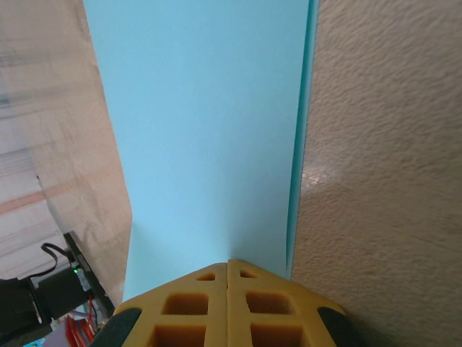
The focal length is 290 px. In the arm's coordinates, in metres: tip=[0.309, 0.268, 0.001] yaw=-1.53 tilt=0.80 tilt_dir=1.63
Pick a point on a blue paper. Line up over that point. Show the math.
Blue paper: at (201, 76)
Spot straight below the gripper: (233, 272)
Error right in the picture: about -0.011 m
Error up in the picture: about 0.061 m
Picture right, in the arm's axes = (cos(yaw), sin(yaw)) = (cos(-1.53), sin(-1.53)) = (0.041, -0.999)
Picture up, in the arm's axes = (-sin(yaw), cos(yaw)) = (0.999, 0.041)
Move = error right * picture right + error up * picture up = -0.011 * (0.041, -0.999) + 0.061 * (0.999, 0.041) = (0.060, 0.013) m
New position = tip + move = (0.309, 0.268) + (0.060, 0.013) = (0.369, 0.281) m
Distance to move = sqrt(0.060^2 + 0.013^2) = 0.061 m
Lined up before the move (within 0.02 m)? 0.061 >= 0.02, so no
